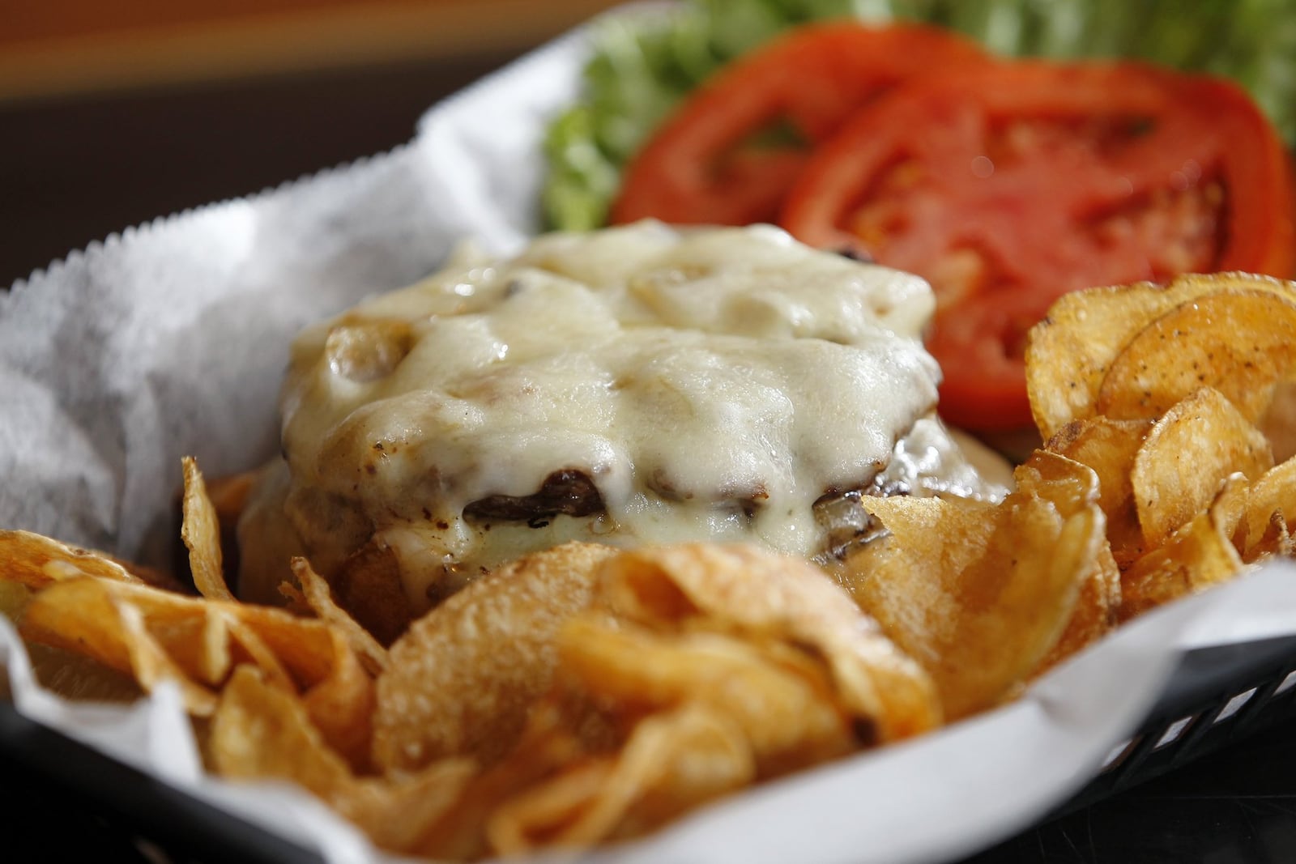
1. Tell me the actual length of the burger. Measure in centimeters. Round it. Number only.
9
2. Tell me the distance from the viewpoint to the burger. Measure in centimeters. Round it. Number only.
26
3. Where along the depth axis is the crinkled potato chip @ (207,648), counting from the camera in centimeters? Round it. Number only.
23
